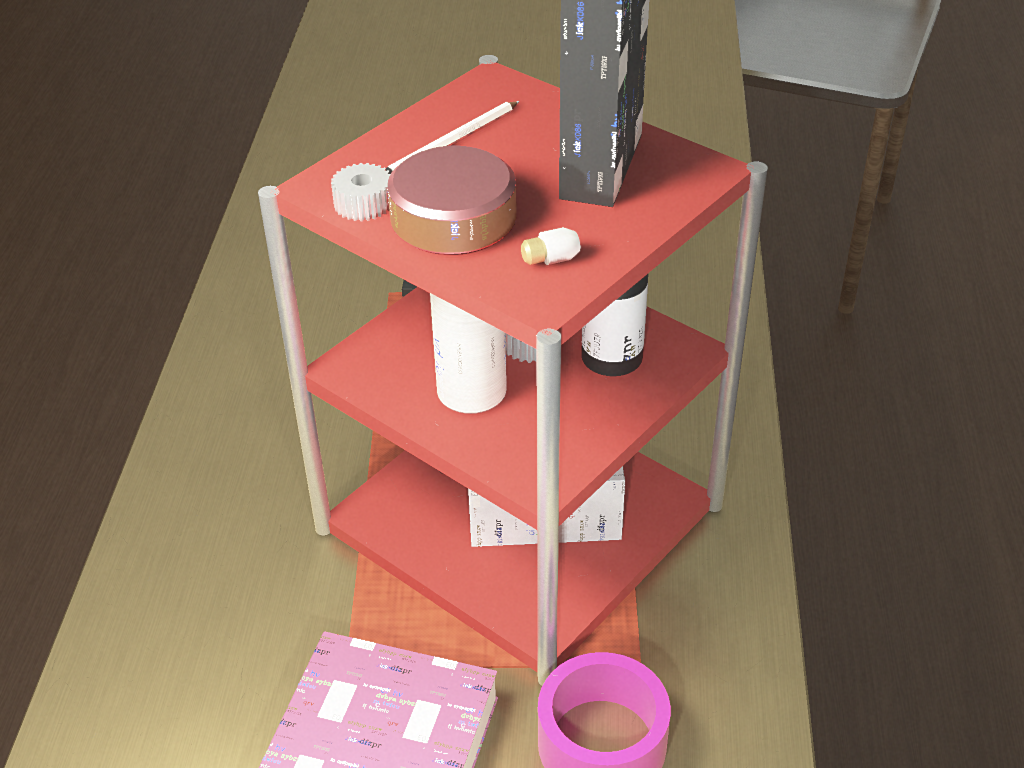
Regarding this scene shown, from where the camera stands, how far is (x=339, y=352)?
3.506 ft

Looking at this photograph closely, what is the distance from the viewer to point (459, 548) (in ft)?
3.732

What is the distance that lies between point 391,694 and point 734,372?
1.204 feet

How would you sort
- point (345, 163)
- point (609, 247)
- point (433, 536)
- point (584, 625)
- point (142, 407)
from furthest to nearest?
1. point (142, 407)
2. point (433, 536)
3. point (584, 625)
4. point (345, 163)
5. point (609, 247)

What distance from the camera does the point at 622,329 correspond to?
101.1 cm

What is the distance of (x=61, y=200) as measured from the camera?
2.805m

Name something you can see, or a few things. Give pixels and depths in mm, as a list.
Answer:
- gear [361,192]: 901 mm
- plug [551,247]: 856 mm

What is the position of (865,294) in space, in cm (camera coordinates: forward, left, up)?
(253.5, -66.7, 16.9)

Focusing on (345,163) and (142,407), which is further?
(142,407)

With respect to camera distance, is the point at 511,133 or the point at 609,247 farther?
the point at 511,133

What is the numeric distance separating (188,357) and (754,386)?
564 mm

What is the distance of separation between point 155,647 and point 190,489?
0.573ft

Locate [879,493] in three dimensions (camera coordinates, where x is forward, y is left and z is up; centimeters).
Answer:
(215.9, -59.0, -17.6)

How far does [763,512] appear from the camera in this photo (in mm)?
1186

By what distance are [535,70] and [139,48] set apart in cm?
183.0

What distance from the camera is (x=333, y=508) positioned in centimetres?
117.3

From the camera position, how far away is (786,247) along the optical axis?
104.22 inches

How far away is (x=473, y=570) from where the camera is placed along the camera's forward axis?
1119mm
